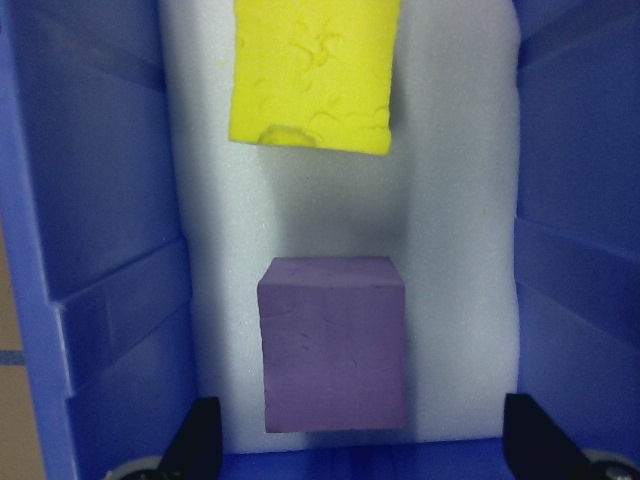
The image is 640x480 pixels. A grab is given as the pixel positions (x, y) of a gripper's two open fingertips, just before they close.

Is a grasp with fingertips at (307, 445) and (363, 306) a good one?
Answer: No

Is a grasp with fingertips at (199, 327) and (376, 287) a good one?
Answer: No

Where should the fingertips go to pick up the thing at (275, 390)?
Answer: [[247, 333], [420, 332]]

